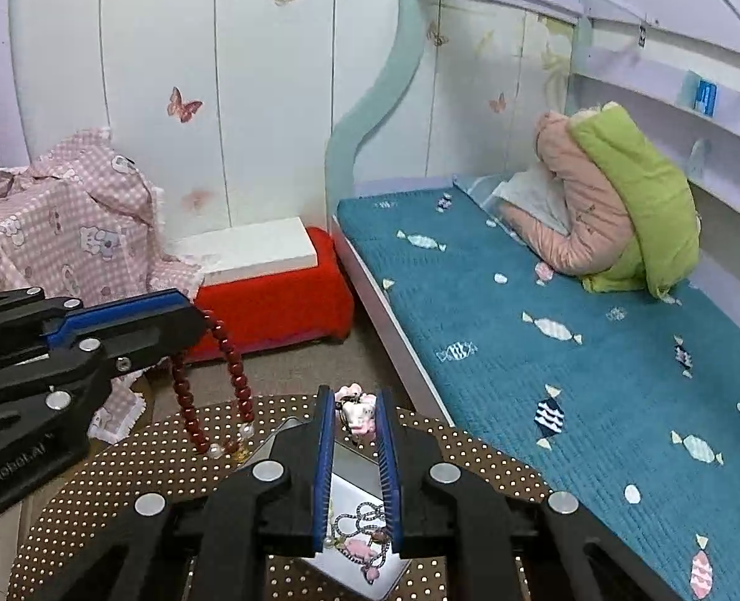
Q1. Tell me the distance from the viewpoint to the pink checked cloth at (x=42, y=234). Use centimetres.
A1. 59.6

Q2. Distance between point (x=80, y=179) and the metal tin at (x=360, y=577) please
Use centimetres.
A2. 109.6

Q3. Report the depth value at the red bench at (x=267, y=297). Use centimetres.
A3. 120.7

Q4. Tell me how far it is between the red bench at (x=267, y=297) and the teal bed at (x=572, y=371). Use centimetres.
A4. 91.8

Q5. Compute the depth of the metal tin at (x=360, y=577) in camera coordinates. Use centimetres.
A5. 19.7

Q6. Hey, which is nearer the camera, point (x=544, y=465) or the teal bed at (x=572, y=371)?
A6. point (x=544, y=465)

